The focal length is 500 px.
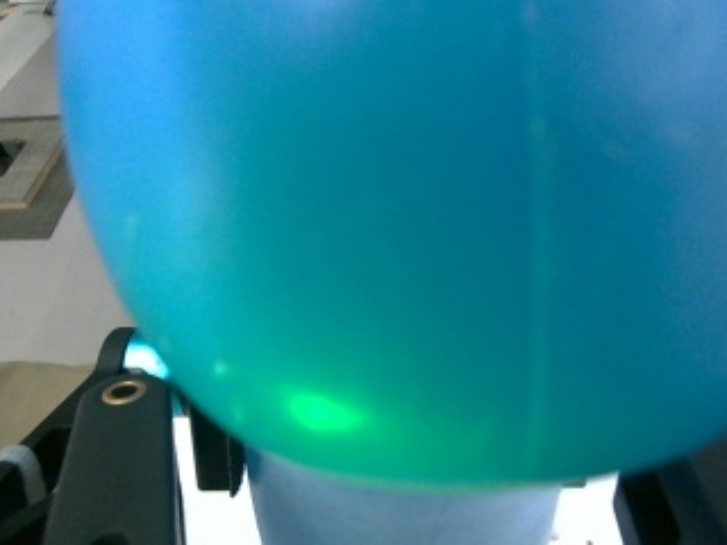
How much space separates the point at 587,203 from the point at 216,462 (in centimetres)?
6.8

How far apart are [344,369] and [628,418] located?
3.4 cm

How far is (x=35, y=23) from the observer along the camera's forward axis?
2.41 meters

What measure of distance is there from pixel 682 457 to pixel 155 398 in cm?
7.2

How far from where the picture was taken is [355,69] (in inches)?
1.91

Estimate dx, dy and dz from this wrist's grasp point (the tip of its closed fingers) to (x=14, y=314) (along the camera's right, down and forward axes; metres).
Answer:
(-0.855, 0.097, 1.024)

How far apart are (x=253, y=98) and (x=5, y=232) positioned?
163.8 centimetres

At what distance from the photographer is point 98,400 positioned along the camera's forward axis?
7.2 centimetres

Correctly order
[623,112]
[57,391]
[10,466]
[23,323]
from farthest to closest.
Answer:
[23,323]
[57,391]
[10,466]
[623,112]

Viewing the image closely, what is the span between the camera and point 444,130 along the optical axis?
50 mm

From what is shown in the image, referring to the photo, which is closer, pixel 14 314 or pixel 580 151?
pixel 580 151

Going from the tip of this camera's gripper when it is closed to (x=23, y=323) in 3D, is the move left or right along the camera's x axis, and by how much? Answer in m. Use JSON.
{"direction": "left", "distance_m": 0.818}

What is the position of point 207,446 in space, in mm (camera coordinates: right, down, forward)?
(-26, 29, 80)

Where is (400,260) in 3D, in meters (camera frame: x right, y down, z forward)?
(0.004, -0.001, 0.053)

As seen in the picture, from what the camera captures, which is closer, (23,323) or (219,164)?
(219,164)

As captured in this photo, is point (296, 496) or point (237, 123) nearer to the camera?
point (237, 123)

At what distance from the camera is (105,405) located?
7.1 cm

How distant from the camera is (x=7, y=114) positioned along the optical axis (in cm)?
179.3

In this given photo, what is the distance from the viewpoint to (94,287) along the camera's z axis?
3.933ft

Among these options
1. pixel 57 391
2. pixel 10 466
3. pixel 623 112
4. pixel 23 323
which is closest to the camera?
pixel 623 112

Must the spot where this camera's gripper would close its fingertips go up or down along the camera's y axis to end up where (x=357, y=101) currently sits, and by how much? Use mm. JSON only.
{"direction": "up", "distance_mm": 23}

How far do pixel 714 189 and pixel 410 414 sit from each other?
0.04m

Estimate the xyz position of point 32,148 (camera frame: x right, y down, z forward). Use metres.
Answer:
(-1.122, -0.421, 1.577)

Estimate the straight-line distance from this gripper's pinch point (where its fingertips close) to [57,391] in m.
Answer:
0.37

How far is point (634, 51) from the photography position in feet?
0.16

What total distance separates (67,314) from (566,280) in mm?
1318

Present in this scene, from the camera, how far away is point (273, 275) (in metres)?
0.06
